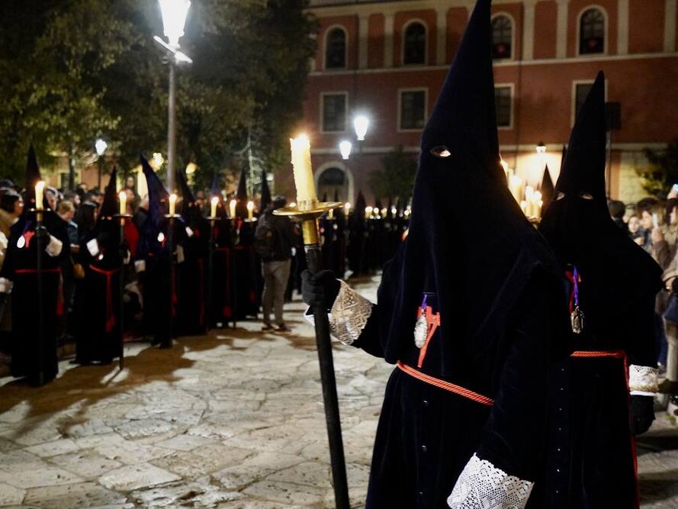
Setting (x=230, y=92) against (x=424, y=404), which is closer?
(x=424, y=404)

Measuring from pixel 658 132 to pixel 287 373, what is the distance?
3289 cm

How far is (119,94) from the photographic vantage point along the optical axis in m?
20.6

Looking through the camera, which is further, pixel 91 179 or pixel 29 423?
pixel 91 179

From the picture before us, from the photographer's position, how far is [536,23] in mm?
38661

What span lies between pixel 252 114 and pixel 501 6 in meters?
19.5

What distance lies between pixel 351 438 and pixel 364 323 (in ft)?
11.1

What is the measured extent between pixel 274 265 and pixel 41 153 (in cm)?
926

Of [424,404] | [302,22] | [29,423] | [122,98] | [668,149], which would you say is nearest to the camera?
[424,404]

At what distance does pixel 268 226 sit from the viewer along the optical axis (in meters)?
11.8

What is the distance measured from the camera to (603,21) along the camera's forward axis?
37.8m

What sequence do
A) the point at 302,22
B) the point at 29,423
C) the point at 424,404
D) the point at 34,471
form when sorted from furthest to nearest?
1. the point at 302,22
2. the point at 29,423
3. the point at 34,471
4. the point at 424,404

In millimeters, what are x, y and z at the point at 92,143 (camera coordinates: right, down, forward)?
(-7047, -3163, 21981)

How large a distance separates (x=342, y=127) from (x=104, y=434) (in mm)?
36893

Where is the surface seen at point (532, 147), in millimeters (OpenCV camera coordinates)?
(9815, -5409, 38943)

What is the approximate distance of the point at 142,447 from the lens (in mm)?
6081

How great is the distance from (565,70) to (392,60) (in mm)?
9023

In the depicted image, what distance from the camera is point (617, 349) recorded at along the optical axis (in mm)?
3905

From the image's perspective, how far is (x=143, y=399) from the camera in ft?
25.1

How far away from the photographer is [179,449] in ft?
19.8

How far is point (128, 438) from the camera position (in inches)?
249

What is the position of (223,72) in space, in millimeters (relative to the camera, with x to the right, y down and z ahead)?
(-3338, -5225, 22123)

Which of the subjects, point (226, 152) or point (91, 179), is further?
point (91, 179)
